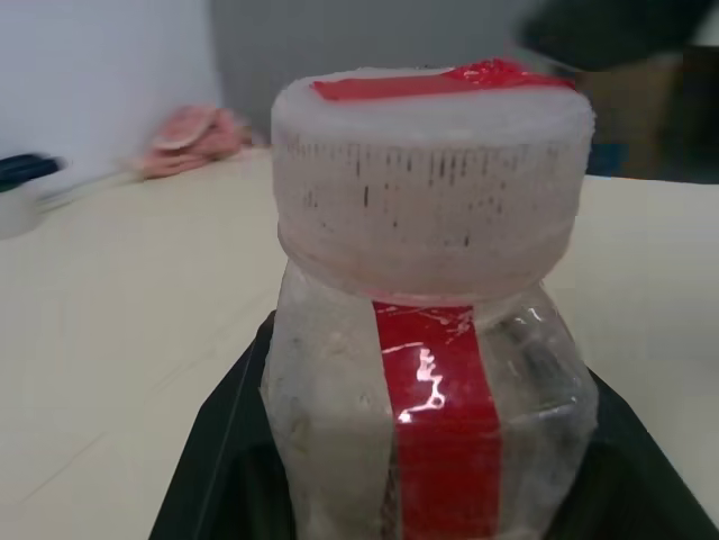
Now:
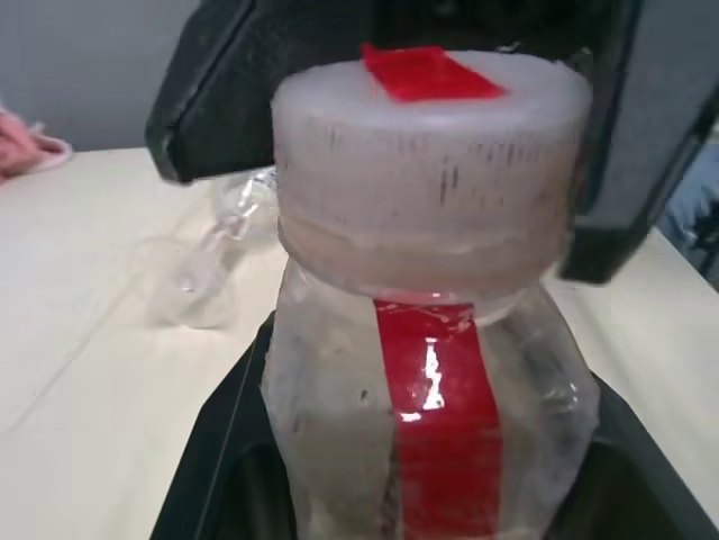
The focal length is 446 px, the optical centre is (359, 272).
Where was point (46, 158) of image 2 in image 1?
[243, 149]
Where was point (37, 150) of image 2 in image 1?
[238, 142]
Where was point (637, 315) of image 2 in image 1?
out of view
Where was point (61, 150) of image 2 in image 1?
[254, 144]
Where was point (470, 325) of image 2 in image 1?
moved
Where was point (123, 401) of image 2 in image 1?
hidden
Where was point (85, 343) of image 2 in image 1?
[245, 314]
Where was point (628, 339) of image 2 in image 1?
out of view
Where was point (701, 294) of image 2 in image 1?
out of view
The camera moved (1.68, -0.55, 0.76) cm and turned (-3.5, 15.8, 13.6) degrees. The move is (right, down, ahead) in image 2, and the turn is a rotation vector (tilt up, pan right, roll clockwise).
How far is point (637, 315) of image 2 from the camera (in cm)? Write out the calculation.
In image 1: out of view, so can't triangulate
Depth ~ 26.5 cm
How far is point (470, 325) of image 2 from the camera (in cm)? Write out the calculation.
In image 1: it moved, so can't triangulate
Depth ~ 5.7 cm
